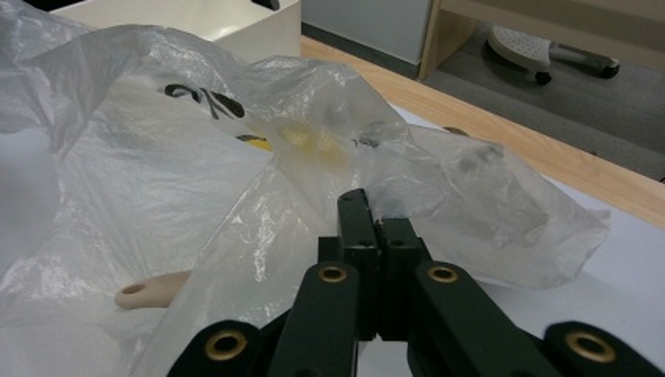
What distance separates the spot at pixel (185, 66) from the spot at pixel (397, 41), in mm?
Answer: 1546mm or so.
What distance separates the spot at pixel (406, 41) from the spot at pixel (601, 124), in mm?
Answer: 863mm or so.
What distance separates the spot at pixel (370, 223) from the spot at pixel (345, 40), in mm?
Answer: 1773mm or so.
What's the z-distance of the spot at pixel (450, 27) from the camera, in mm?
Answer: It's about 1540mm away.
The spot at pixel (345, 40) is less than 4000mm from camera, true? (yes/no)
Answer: Yes.
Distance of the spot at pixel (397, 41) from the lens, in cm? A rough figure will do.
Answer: The camera is 153cm from the spot at pixel (397, 41).
